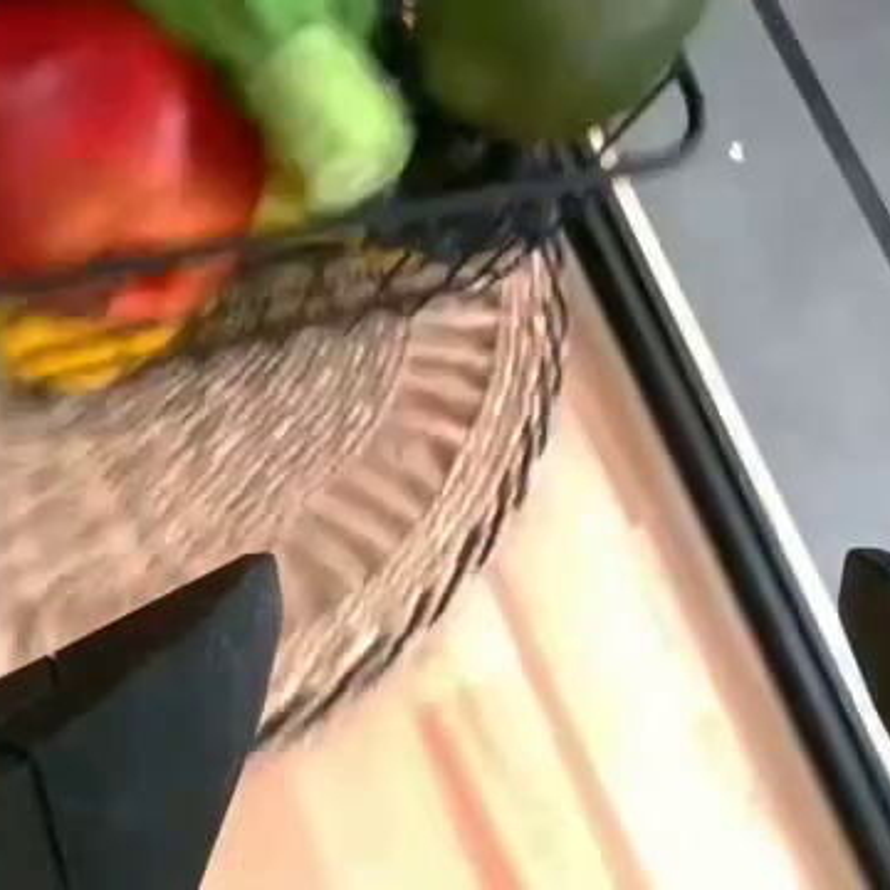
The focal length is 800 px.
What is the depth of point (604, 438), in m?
0.320
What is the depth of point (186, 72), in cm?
17.2
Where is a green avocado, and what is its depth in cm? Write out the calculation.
Location: (540, 65)
Edges: (423, 71), (666, 71)
Size in pixels = 666 - 423 = 243 px
Actual size: about 5.7 cm
Depth = focal length * actual size / size in pixels = 800 * 5.7 / 243 = 18.8 cm
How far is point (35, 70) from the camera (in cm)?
16.0
